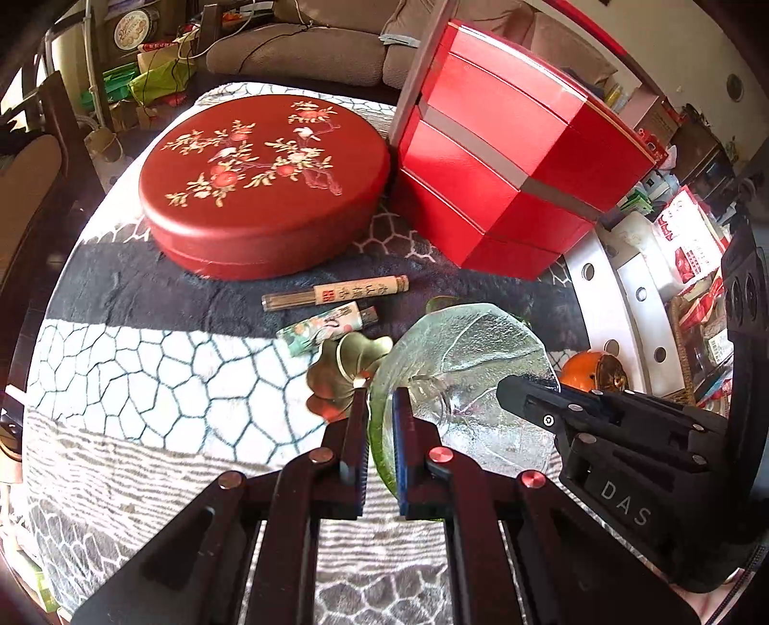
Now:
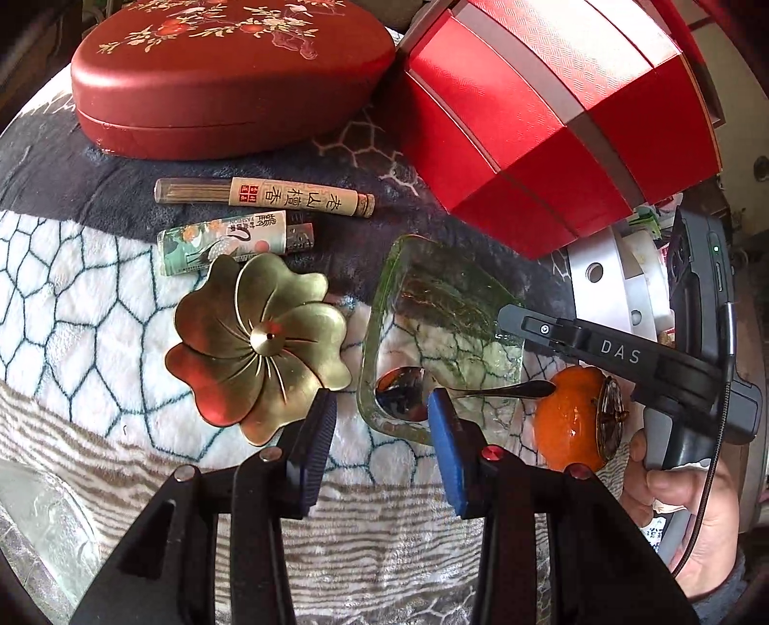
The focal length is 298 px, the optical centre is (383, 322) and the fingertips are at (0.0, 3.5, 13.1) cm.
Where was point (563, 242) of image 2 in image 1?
[551, 260]
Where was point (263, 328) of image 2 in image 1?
[360, 376]
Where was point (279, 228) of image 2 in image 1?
[355, 314]
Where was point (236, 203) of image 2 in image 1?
[321, 303]
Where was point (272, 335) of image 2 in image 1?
[368, 378]
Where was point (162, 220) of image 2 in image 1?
[273, 323]
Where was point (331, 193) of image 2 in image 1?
[379, 283]
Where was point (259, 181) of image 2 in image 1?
[332, 286]
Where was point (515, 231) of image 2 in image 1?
[511, 266]
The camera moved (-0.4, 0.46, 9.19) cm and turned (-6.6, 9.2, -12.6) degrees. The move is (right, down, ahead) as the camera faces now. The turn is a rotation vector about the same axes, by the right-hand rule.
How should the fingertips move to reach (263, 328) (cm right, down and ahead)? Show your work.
Match in image 1: (360, 376)
Lens distortion: too large to triangulate
Depth by eye ≈ 12.4 cm
Right of the camera ≈ -5.3 cm
Down from the camera ≈ 0.2 cm
From the fingertips = (right, down, depth) − fingertips = (-5.3, 0.2, 12.4) − (0.0, 3.5, 13.1) = (-5.3, -3.3, -0.7) cm
If I closed now, would that point be between the fingertips? no
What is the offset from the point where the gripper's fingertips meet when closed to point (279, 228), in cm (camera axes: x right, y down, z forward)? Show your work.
Match in image 1: (355, 314)
Lens distortion: too large to triangulate
Depth by eye ≈ 13.5 cm
Right of the camera ≈ -5.1 cm
Down from the camera ≈ -4.6 cm
From the fingertips = (right, down, depth) − fingertips = (-5.1, -4.6, 13.5) − (0.0, 3.5, 13.1) = (-5.1, -8.1, 0.4) cm
If I closed now, would that point be between the fingertips? no
